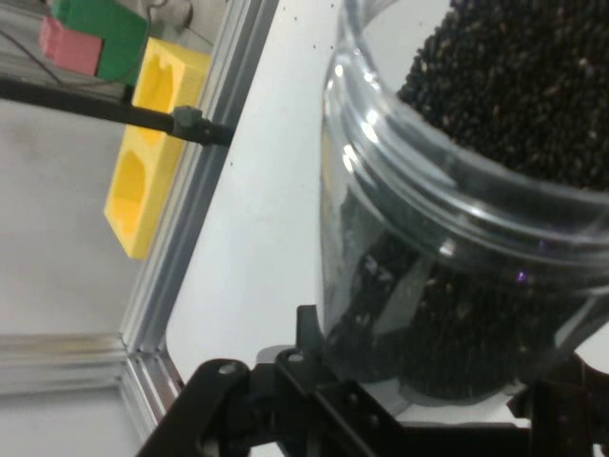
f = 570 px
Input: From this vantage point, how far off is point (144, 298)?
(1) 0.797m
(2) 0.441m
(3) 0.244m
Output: 1
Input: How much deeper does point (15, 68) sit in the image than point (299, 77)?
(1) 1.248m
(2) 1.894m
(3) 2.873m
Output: 1
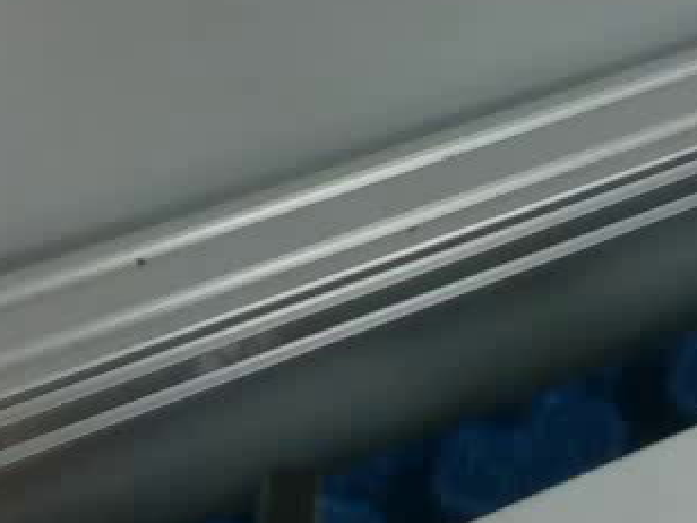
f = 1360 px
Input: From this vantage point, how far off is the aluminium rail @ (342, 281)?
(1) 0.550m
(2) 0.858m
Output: 1
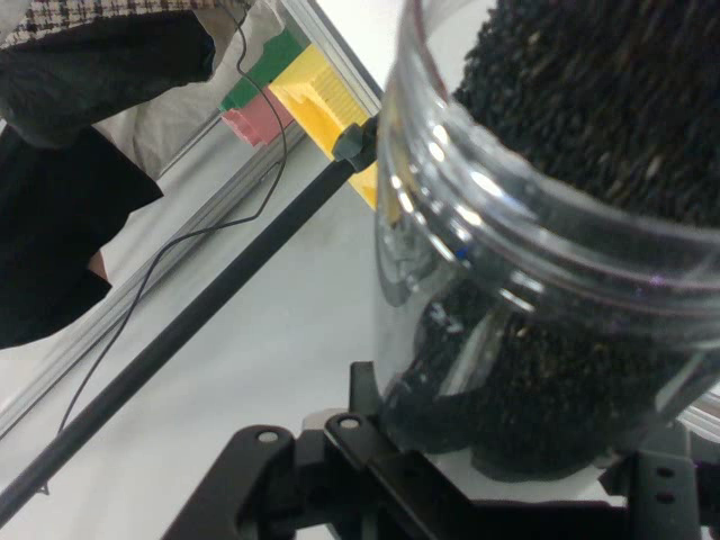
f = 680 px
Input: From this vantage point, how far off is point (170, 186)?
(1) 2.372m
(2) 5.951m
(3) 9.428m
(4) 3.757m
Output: 1
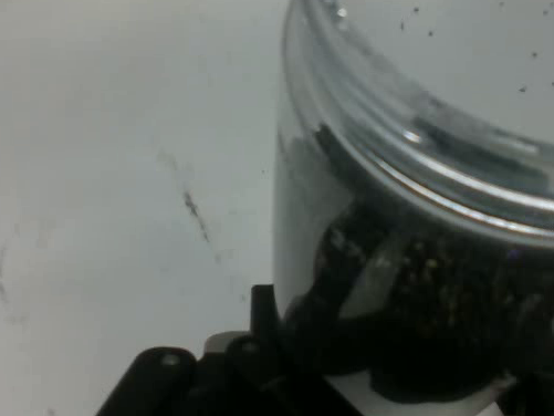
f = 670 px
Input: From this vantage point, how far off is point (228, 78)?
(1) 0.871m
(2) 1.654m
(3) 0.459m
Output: 3
